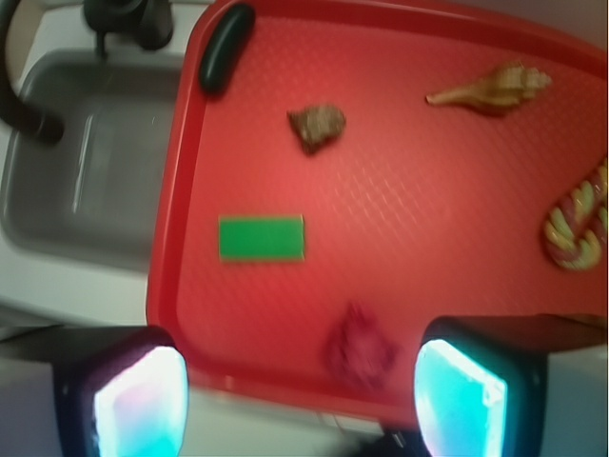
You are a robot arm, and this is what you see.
Query: Between the rock at (318, 126) and the spot at (119, 220), what's the distance?
Result: My estimate is 18.1 cm.
Query: How far off is the spot at (479, 22) from the spot at (432, 251)?
Result: Roughly 17.9 cm in a straight line.
Query: Give the depth of the rock at (318, 126) relative to the camera.
Result: Maybe 21.9 cm.
Query: Checking: how far is the spot at (464, 70) from the spot at (590, 227)?
Result: Approximately 15.3 cm.
Query: Where along the depth axis is the spot at (120, 179), counting from the camera?
Result: Roughly 26.3 cm from the viewpoint.
